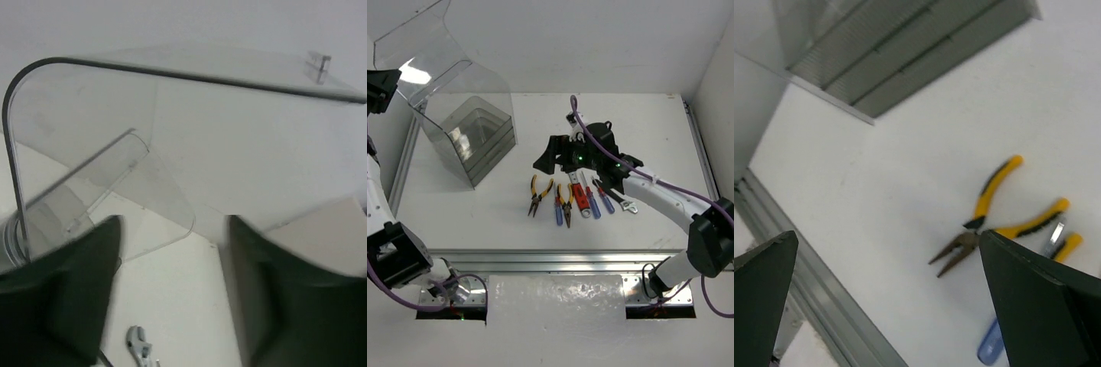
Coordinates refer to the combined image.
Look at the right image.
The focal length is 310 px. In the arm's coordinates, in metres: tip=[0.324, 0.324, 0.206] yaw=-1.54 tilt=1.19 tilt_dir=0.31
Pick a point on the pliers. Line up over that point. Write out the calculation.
Pliers: pixel (980, 223)
Spot straight below the gripper: (1008, 254)
Offset right in the picture ≈ -0.024 m
Offset up in the picture ≈ 0.034 m
Picture right, in the arm's axes = (cos(yaw), sin(yaw)) = (cos(-1.54), sin(-1.54)) = (0.031, -1.000)
Picture up, in the arm's axes = (-sin(yaw), cos(yaw)) = (1.000, 0.031)
Move = offset right * picture right + offset up * picture up = -0.024 * (0.031, -1.000) + 0.034 * (1.000, 0.031) = (0.033, 0.025) m
New position = tip + move = (0.324, 0.324) + (0.033, 0.025) = (0.357, 0.349) m
Length of the move = sqrt(0.033^2 + 0.025^2) = 0.041 m
Lined up before the move (within 0.02 m)? 0.041 >= 0.02, so no
